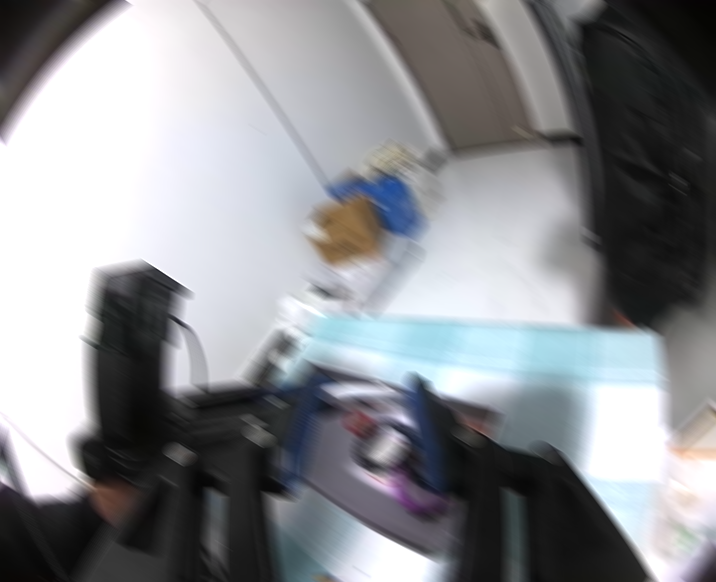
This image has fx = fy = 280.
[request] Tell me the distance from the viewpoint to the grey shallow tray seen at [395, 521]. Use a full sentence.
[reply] The camera is separated from the grey shallow tray seen at [395, 521] by 165 mm.
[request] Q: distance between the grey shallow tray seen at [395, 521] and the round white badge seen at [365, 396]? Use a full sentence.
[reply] The round white badge seen at [365, 396] lies at a distance from the grey shallow tray seen at [395, 521] of about 131 mm.
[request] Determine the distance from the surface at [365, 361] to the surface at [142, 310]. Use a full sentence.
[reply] The vector from the surface at [365, 361] to the surface at [142, 310] has a length of 246 mm.
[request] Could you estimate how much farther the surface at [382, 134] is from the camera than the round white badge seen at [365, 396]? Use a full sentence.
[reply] Behind the round white badge seen at [365, 396], at a greater camera distance, sits the surface at [382, 134], by 1442 mm.
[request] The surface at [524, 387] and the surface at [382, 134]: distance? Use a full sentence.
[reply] Going straight from the surface at [524, 387] to the surface at [382, 134] covers 1842 mm.
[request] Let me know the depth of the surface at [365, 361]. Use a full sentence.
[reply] The surface at [365, 361] appears at a camera distance of 315 mm.
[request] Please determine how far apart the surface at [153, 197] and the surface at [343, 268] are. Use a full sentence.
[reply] Taking depth into account, the surface at [153, 197] and the surface at [343, 268] are 831 mm apart.
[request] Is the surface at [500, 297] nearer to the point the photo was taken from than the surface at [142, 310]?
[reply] no
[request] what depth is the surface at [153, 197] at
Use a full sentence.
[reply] The camera is separated from the surface at [153, 197] by 687 mm.
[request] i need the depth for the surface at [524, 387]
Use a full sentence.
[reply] The z-distance from the camera to the surface at [524, 387] is 200 mm.
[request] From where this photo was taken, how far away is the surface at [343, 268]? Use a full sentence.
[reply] The distance from the camera to the surface at [343, 268] is 1163 mm.
